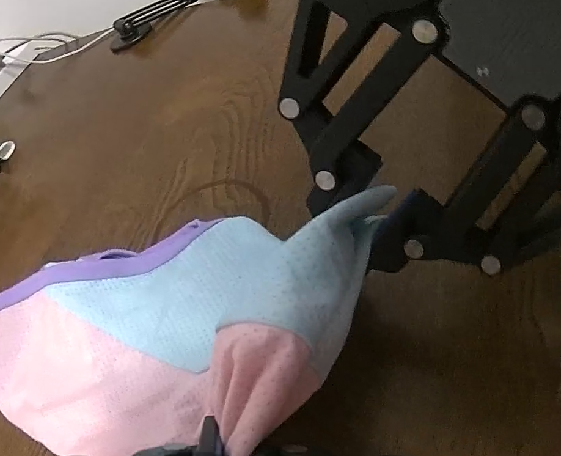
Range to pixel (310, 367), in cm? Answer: Roughly 12.9 cm.
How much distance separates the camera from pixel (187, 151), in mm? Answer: 334 mm from the camera.
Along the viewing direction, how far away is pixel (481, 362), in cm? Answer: That's 18.3 cm.
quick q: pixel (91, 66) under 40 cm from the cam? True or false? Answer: False
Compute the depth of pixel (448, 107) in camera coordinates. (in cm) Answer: 28.5 cm, roughly.
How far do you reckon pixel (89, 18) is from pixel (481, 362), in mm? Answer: About 929 mm.
